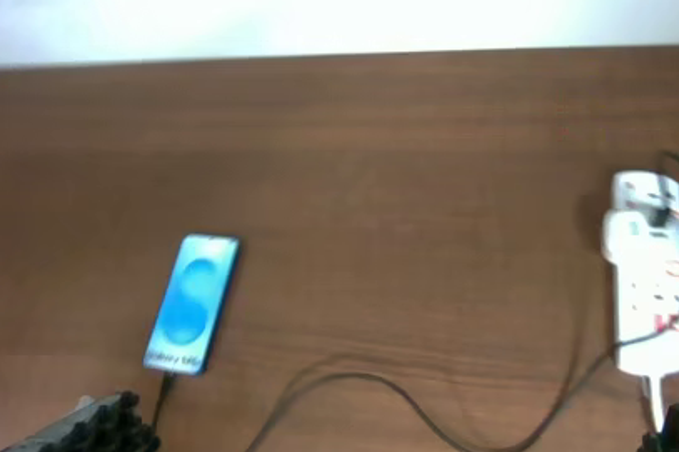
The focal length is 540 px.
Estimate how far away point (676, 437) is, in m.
0.089
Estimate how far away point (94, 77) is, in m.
0.795
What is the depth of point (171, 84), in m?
0.764
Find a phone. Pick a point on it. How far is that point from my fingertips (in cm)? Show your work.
Where the fingertips would meet: at (402, 425), depth ~ 9.5 cm
Phone: at (177, 352), depth ~ 59.2 cm
Ahead = object depth - fingertip depth = 59.2 - 9.5 = 49.7 cm
Right of the fingertips ~ -24.8 cm
Down from the fingertips ~ 10.4 cm
Straight-line distance = sqrt(ahead**2 + right**2 + down**2) = sqrt(49.7**2 + (-24.8)**2 + 10.4**2) = 56.5 cm
